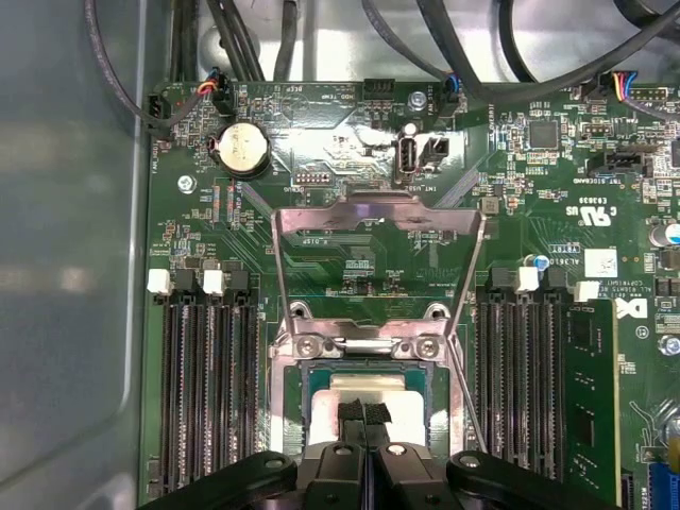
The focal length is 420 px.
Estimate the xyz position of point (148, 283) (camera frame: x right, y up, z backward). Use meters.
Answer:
(-0.071, -0.008, -0.155)

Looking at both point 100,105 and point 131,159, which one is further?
point 131,159

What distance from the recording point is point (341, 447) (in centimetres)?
11.7

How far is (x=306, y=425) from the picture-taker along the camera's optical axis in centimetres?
16.3

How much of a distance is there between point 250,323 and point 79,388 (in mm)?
62

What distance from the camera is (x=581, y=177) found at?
17.3cm

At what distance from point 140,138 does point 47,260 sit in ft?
0.234

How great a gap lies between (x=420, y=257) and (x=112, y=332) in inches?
4.79

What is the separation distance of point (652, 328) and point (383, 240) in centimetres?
11.5

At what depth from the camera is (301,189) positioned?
17.4 centimetres

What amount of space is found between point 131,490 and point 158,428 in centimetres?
2.7

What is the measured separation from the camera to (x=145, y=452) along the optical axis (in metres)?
0.167

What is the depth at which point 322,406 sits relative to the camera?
0.159 meters

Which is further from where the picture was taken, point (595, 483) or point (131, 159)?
point (131, 159)

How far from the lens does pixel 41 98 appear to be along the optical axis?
0.382ft

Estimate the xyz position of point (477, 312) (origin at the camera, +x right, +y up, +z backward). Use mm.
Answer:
(55, -21, -169)

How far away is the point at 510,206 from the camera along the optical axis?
0.172m

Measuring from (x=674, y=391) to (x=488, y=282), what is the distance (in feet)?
0.295

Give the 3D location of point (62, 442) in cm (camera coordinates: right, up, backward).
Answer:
(-8.5, -5.6, -12.7)

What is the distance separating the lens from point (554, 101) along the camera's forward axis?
17.5 centimetres
